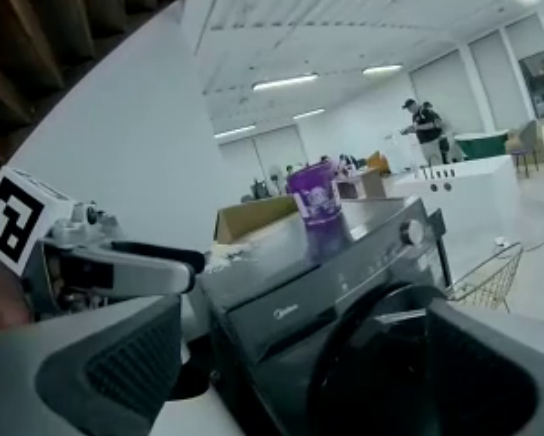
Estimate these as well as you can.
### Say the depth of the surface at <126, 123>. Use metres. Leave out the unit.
1.54

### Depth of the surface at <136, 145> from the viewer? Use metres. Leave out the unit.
1.57

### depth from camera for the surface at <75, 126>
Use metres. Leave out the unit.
1.40

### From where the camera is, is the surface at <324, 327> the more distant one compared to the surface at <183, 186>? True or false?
False

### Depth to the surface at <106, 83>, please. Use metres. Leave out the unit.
1.47

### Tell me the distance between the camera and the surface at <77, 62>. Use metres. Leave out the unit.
1.34

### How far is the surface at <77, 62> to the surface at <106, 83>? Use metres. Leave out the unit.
0.22

